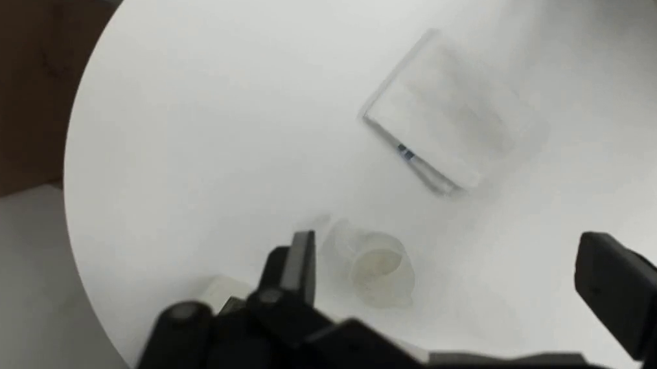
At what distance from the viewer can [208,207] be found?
2.292ft

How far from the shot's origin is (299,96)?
0.653 meters

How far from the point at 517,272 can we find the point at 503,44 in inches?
12.52

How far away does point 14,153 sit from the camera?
120.7cm

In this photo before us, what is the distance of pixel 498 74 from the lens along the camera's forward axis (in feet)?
2.029

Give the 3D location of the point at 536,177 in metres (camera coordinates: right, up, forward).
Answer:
(0.286, 0.010, 0.639)

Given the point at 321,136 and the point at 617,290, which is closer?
the point at 617,290

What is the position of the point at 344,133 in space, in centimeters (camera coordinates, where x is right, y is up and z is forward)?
(2.2, 6.9, 65.2)

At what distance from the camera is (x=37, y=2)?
1087 mm

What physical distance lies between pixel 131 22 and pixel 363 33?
1.028 ft

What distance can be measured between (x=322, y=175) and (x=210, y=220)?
0.180 m

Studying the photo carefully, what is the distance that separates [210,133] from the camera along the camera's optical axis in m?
0.678

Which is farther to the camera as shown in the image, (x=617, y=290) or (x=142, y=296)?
(x=142, y=296)

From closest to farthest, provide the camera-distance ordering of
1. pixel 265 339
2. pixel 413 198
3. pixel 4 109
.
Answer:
pixel 265 339, pixel 413 198, pixel 4 109

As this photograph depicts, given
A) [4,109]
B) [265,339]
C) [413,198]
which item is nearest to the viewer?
[265,339]

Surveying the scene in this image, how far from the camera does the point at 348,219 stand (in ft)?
2.194

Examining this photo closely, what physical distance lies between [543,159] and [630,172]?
119 millimetres

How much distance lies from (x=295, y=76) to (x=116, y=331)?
48.6 cm

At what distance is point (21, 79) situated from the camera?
3.702ft

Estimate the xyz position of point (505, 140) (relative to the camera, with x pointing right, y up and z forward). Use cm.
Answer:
(23.7, 6.0, 62.8)

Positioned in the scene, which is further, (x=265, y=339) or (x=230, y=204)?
(x=230, y=204)

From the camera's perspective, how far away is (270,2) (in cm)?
63.7

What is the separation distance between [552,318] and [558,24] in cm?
41.1
